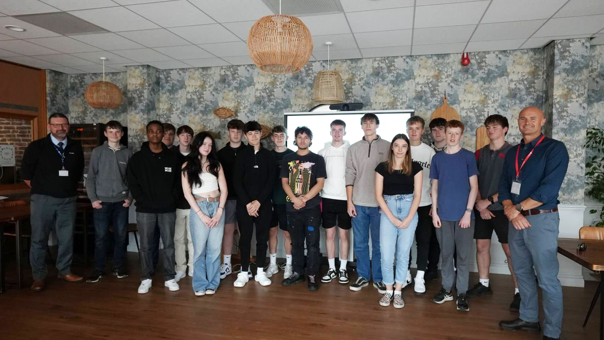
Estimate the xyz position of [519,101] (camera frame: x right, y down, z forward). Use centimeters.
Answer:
(282, -89, 473)

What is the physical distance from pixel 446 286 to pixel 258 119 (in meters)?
3.49

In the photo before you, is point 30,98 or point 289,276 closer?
point 289,276

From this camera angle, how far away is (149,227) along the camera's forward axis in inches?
147

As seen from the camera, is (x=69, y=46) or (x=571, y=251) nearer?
(x=571, y=251)

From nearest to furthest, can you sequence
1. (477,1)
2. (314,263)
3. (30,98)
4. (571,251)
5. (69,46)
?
(571,251)
(477,1)
(314,263)
(69,46)
(30,98)

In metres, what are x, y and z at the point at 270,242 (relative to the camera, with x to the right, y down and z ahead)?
(-0.36, 0.84, 4.21)

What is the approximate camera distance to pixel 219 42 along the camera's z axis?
4.45m

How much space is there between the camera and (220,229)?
11.9ft

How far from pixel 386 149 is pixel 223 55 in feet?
9.00

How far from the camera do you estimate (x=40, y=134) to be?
585cm

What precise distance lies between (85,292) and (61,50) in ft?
10.6

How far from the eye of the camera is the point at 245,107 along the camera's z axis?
5621mm

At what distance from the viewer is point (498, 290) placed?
12.6ft

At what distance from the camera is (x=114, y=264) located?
13.8 ft

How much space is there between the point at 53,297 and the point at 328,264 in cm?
298

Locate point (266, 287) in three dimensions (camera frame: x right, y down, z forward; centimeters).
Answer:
(-37, 123, 382)

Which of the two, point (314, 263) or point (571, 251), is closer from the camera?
point (571, 251)

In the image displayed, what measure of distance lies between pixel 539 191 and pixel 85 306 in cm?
392

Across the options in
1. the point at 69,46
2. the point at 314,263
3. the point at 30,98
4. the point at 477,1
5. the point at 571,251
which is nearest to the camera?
the point at 571,251

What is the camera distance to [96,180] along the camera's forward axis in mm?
4125

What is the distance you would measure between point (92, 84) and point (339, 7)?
379cm

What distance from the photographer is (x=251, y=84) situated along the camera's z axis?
5586 mm
